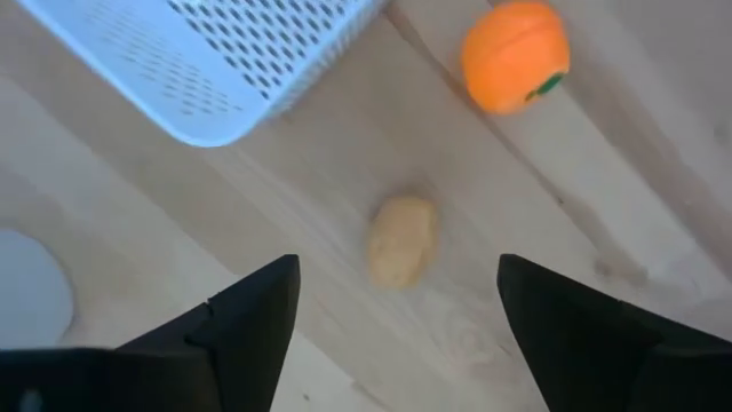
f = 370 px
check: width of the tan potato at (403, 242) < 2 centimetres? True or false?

False.

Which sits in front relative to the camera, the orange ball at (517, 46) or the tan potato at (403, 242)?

The orange ball.

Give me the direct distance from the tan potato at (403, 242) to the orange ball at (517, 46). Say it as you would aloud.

Twelve centimetres.

